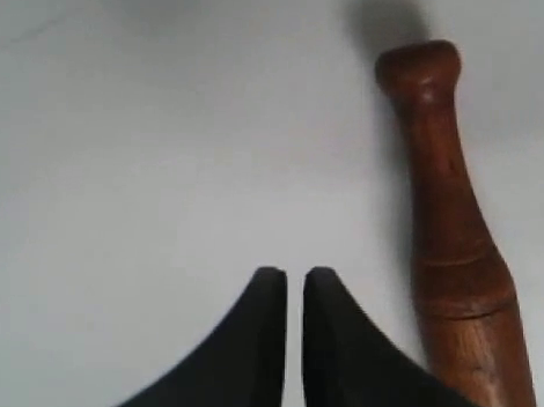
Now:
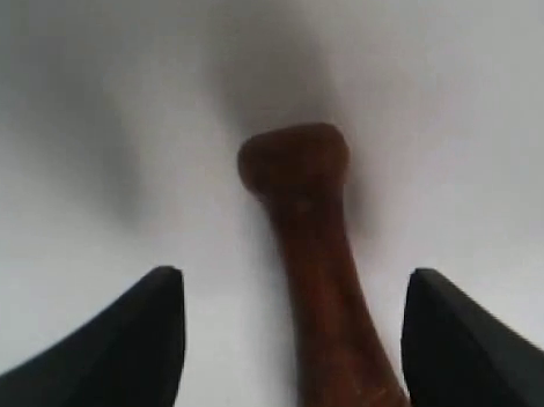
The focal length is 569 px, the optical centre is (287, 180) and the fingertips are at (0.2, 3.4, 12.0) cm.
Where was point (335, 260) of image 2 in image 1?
[447, 138]
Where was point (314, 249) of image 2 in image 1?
[432, 129]
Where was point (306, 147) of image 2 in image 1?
[429, 56]
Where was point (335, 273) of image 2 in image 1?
[446, 148]
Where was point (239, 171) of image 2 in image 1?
[375, 76]
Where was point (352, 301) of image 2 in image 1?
[458, 170]
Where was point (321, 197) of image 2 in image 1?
[439, 91]
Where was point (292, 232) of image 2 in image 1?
[415, 118]
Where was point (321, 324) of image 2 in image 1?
[434, 187]
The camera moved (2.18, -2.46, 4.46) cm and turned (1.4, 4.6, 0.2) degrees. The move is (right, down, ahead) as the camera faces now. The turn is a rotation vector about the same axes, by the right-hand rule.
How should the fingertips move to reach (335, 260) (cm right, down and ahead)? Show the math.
Match in image 1: (447, 138)
Lens distortion: small
Corrected for the turn = (447, 138) rotated by (-1.4, -4.6, -0.2) degrees = (398, 152)
Disparity in y = 152 − 260 = -108 px
Pixels from centre = 152 − 180 = -28 px
Depth = (focal length × move down − pixels from centre × move ahead) ÷ disparity = (569 × (-2.46) − (-28) × 4.46) ÷ (-108) = (-1399.74 − (-124.88)) ÷ (-108) = -1274.86 ÷ (-108) = 11.8 cm
Right of the camera = (x − centre x) × depth ÷ focal length = (335 − 287) × 11.8 ÷ 569 = 1.0 cm
Down from the camera = (y − centre y) × depth ÷ focal length = (260 − 180) × 11.8 ÷ 569 = 1.7 cm
Offset = (right, down, depth) − fingertips = (1.0, 1.7, 11.8) − (0.2, 3.4, 12.0) = (0.8, -1.7, -0.2) cm
Between the fingers? maybe
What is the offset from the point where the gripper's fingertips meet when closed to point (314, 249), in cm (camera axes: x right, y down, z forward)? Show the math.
Match in image 1: (432, 129)
Lens distortion: small
Corrected for the turn = (432, 129) rotated by (-1.4, -4.6, -0.2) degrees = (384, 143)
Disparity in y = 143 − 249 = -106 px
Pixels from centre = 143 − 180 = -37 px
Depth = (focal length × move down − pixels from centre × move ahead) ÷ disparity = (569 × (-2.46) − (-37) × 4.46) ÷ (-106) = (-1399.74 − (-165.02)) ÷ (-106) = -1234.72 ÷ (-106) = 11.6 cm
Right of the camera = (x − centre x) × depth ÷ focal length = (314 − 287) × 11.6 ÷ 569 = 0.6 cm
Down from the camera = (y − centre y) × depth ÷ focal length = (249 − 180) × 11.6 ÷ 569 = 1.4 cm
Offset = (right, down, depth) − fingertips = (0.6, 1.4, 11.6) − (0.2, 3.4, 12.0) = (0.4, -2.0, -0.4) cm
Between the fingers? no
